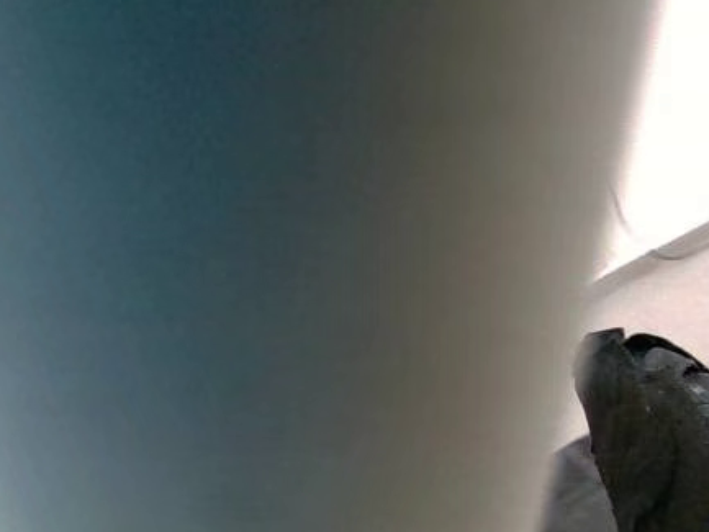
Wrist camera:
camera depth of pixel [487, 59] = 46 mm.
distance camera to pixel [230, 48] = 39 mm.
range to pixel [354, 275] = 46 mm.
